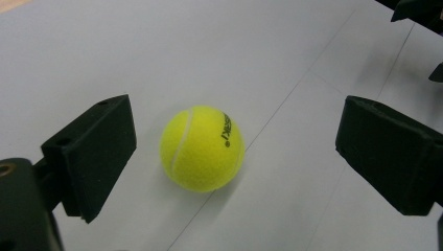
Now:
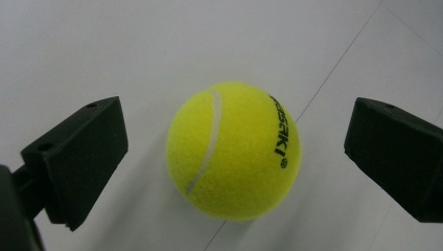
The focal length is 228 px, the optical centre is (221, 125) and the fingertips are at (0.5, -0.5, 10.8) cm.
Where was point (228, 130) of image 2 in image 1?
[195, 124]
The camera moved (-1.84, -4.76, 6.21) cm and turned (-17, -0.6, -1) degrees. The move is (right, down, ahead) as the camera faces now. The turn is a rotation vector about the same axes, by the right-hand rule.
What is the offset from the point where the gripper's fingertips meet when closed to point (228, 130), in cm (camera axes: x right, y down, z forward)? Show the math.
In image 1: (195, 124)
Lens distortion: small
With the camera's turn undone = (195, 124) rotated by (17, 0.6, 1) degrees = (197, 54)
Parallax in y = 54 - 130 = -76 px
Pixels from centre = 54 - 125 = -71 px
Depth = (focal length * move down - pixels from centre * move ahead) / parallax = (228 * (-4.76) - (-71) * 6.21) / (-76) = (-1085.28 - (-440.91)) / (-76) = -644.37 / (-76) = 8.5 cm
Right of the camera = (x - centre x) * depth / focal length = (228 - 221) * 8.5 / 228 = 0.3 cm
Down from the camera = (y - centre y) * depth / focal length = (130 - 125) * 8.5 / 228 = 0.2 cm
Offset = (right, down, depth) - fingertips = (0.3, 0.2, 8.5) - (0.5, -0.5, 10.8) = (-0.2, 0.7, -2.3) cm
Between the fingers? yes
